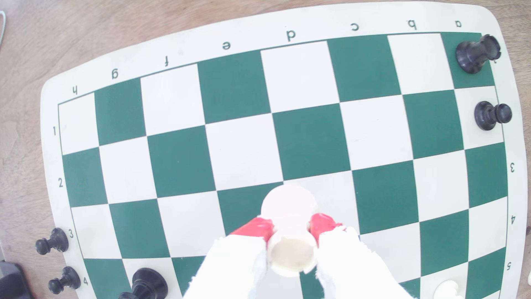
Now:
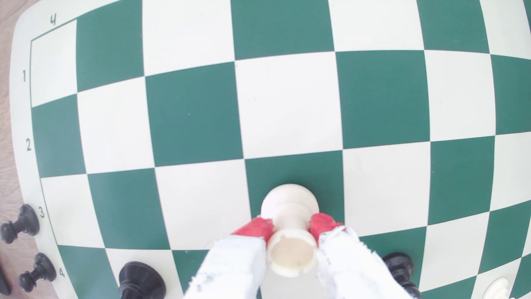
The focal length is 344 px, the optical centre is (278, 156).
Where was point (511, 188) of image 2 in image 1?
[439, 201]
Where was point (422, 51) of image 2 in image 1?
[338, 104]
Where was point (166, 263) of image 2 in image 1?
[167, 268]
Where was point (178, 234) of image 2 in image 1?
[174, 246]
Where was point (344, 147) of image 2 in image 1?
[284, 179]
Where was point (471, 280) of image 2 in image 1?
[415, 282]
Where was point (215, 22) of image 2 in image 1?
[191, 97]
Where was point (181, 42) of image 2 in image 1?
[170, 111]
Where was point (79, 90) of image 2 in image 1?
[100, 144]
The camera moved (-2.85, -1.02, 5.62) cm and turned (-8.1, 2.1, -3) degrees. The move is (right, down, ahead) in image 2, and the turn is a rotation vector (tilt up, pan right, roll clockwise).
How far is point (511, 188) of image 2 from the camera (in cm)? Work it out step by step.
Same point in image 1: (439, 201)
Lens distortion: too large to triangulate
Depth: about 13.1 cm
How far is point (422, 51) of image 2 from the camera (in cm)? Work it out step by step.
Same point in image 1: (338, 104)
Lens distortion: too large to triangulate
Depth: about 12.0 cm
